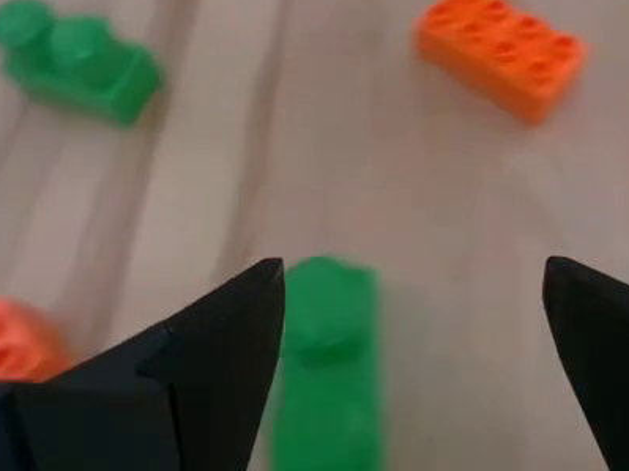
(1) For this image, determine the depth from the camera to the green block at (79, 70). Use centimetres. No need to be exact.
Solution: It's 20 cm away.
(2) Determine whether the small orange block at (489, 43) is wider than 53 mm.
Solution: No.
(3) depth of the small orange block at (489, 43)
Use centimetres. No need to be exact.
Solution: 20 cm or so.
